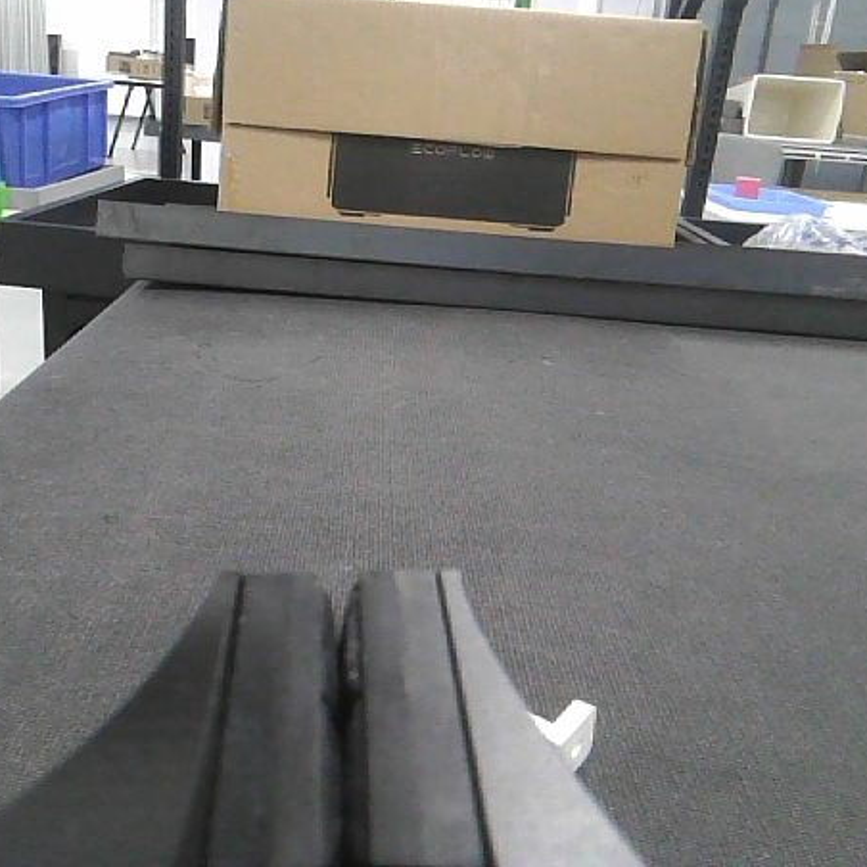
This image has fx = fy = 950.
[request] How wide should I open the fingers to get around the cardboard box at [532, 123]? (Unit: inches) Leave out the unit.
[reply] 8.4
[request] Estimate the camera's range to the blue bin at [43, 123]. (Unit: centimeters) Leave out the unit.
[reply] 159.6
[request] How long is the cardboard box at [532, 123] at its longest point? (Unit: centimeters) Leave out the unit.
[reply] 46.7
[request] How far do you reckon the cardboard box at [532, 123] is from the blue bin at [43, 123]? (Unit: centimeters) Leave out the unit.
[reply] 95.5
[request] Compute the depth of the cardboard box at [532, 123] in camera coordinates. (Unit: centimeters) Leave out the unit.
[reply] 94.0
